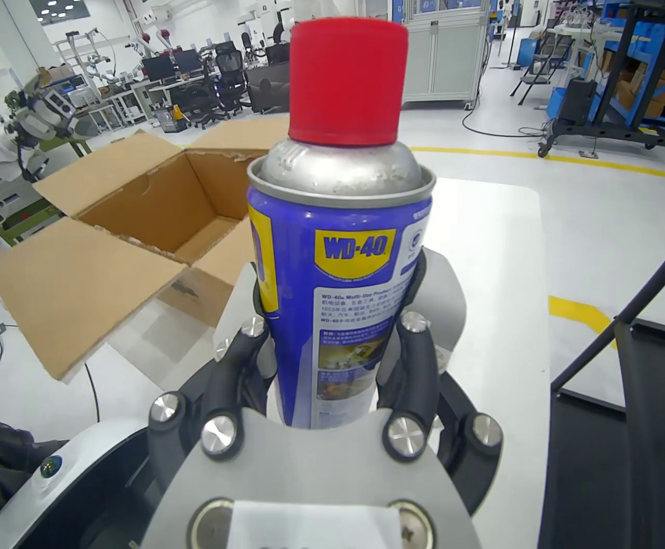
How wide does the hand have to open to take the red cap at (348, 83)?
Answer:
approx. 1.2 inches
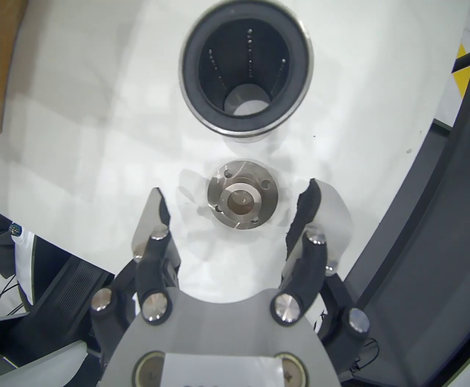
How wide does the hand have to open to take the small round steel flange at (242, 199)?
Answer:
approx. 2.2 inches
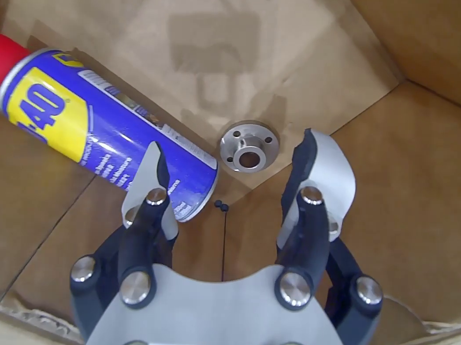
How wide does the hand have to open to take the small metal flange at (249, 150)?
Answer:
approx. 2.2 inches
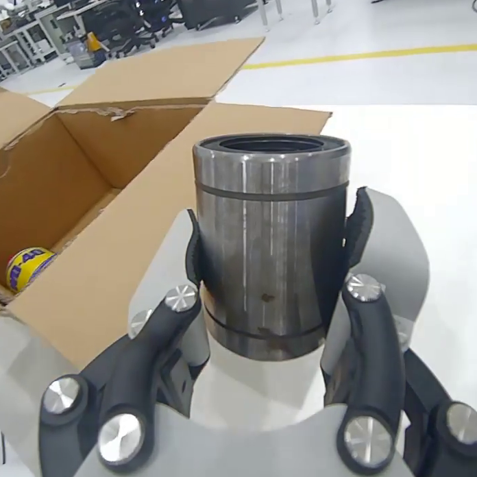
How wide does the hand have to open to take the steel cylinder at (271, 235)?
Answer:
approx. 1.9 inches
